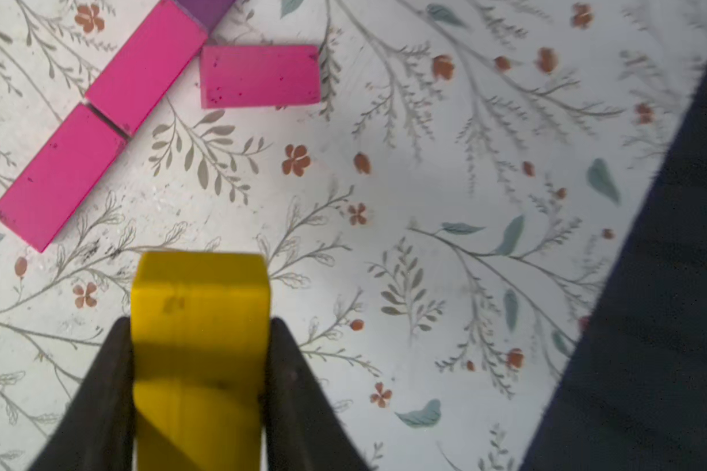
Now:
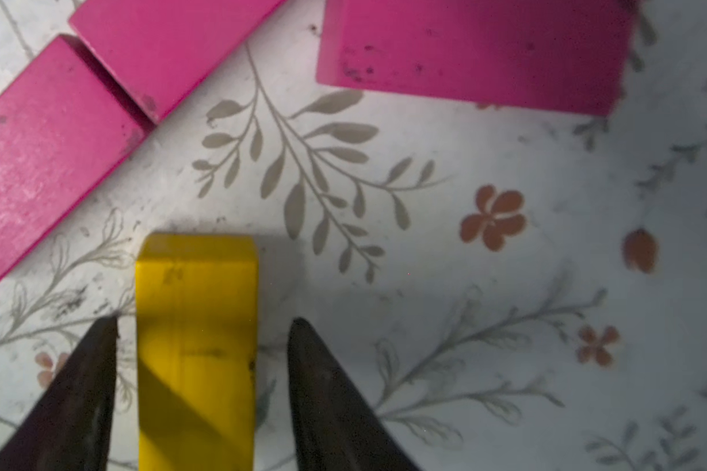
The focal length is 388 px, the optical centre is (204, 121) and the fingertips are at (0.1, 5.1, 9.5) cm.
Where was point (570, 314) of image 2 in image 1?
[341, 201]
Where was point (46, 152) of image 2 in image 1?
[79, 159]
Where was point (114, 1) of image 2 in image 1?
[104, 84]
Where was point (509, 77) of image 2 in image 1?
[278, 93]
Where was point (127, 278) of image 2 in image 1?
[121, 229]
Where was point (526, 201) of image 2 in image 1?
[308, 149]
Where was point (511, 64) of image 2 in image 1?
[276, 87]
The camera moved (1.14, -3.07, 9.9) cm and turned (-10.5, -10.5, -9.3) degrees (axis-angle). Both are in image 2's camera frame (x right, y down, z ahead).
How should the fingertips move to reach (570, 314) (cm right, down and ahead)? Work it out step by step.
In image 1: (341, 201)
Lens distortion: small
Corrected for the turn = (341, 201) rotated by (10.5, 10.5, 9.3) degrees = (412, 161)
Shift in x = 412 − 570 = -158 px
Pixels from centre = 412 − 204 = 208 px
Depth = (focal length × move right − pixels from centre × move ahead) / shift = (388 × 1.14 − 208 × 9.9) / (-158) = (442.32 − 2059.2) / (-158) = -1616.88 / (-158) = 10.2 cm
Right of the camera ≈ 9.7 cm
Down from the camera ≈ 4.8 cm
From the fingertips = (right, down, depth) − fingertips = (9.7, 4.8, 10.2) − (0.1, 5.1, 9.5) = (9.6, -0.3, 0.7) cm
Would the fingertips close on that exact spot? no
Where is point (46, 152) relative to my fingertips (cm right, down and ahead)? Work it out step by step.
In image 1: (79, 159)
Lens distortion: small
Corrected for the turn = (79, 159) rotated by (10.5, 10.5, 9.3) degrees = (155, 73)
Shift in x = 155 − 46 = 109 px
Pixels from centre = 155 − 204 = -49 px
Depth = (focal length × move right − pixels from centre × move ahead) / shift = (388 × 1.14 − (-49) × 9.9) / 109 = (442.32 − (-485.1)) / 109 = 927.42 / 109 = 8.5 cm
Right of the camera = (x − centre x) × depth / focal length = (46 − 204) × 8.5 / 388 = -3.5 cm
Down from the camera = (y − centre y) × depth / focal length = (152 − 121) × 8.5 / 388 = 0.7 cm
From the fingertips = (right, down, depth) − fingertips = (-3.5, 0.7, 8.5) − (0.1, 5.1, 9.5) = (-3.6, -4.4, -1.0) cm
Would the fingertips close on that exact spot? no
